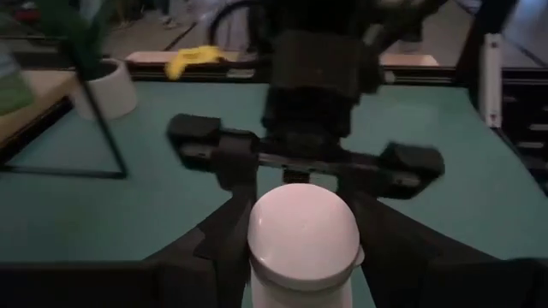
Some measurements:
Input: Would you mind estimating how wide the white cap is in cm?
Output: 3.5
